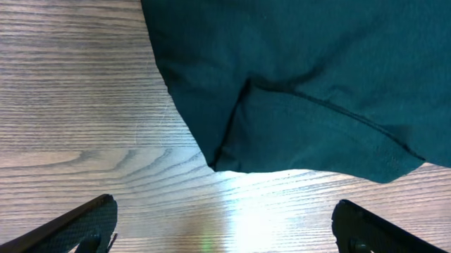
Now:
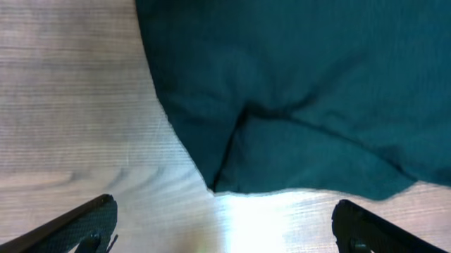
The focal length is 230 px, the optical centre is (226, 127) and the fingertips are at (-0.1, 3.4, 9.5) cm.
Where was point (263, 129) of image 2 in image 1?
[266, 102]
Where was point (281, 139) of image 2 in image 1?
[284, 114]
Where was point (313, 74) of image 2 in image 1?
[320, 45]
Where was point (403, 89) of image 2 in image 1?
[415, 63]
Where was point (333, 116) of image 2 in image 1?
[339, 90]
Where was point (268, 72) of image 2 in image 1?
[273, 42]
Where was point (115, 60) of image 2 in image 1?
[120, 35]
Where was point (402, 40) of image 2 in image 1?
[416, 9]
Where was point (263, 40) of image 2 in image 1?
[269, 7]
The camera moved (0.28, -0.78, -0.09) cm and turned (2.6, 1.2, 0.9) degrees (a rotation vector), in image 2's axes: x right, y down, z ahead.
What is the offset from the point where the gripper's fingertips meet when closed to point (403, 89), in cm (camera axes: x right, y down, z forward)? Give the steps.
In image 1: (415, 63)
Lens distortion: small, but the shift is too small to rely on once the turn is undone
Estimated depth ≈ 16.9 cm
Right of the camera ≈ 13.2 cm
Down from the camera ≈ -2.8 cm
From the fingertips = (right, down, depth) − fingertips = (13.2, -2.8, 16.9) − (-0.1, 3.4, 9.5) = (13.3, -6.2, 7.4) cm
If I closed now, would that point be between the fingertips? no
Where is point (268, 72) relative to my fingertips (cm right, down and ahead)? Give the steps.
In image 1: (273, 42)
Lens distortion: too large to triangulate
Estimated depth ≈ 15.5 cm
Right of the camera = (x − centre x) × depth / focal length = (268 − 226) × 15.5 / 230 = 2.8 cm
Down from the camera = (y − centre y) × depth / focal length = (72 − 127) × 15.5 / 230 = -3.7 cm
From the fingertips = (right, down, depth) − fingertips = (2.8, -3.7, 15.5) − (-0.1, 3.4, 9.5) = (2.9, -7.1, 6.0) cm
If I closed now, would that point be between the fingertips? no
